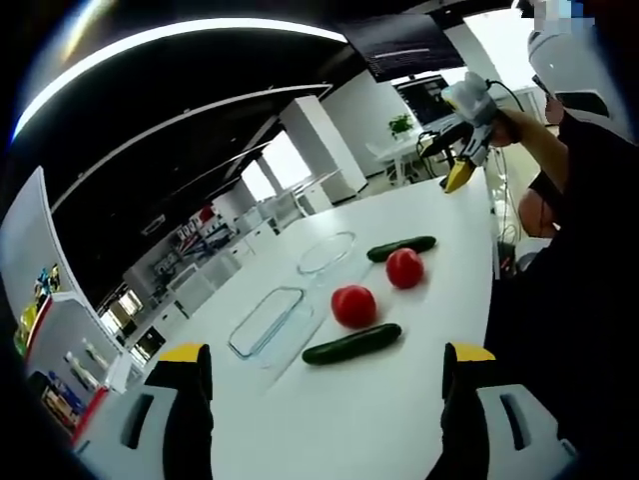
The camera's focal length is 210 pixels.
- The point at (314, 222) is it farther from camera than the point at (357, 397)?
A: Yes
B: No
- A
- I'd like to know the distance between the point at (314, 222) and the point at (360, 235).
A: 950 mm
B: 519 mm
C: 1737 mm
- B
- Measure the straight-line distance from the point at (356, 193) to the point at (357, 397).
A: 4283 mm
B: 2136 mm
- A
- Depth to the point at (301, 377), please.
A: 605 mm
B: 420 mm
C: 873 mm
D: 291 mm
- D
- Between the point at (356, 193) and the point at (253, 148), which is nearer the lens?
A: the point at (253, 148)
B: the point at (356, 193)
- B
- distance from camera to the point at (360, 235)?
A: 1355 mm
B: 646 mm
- B
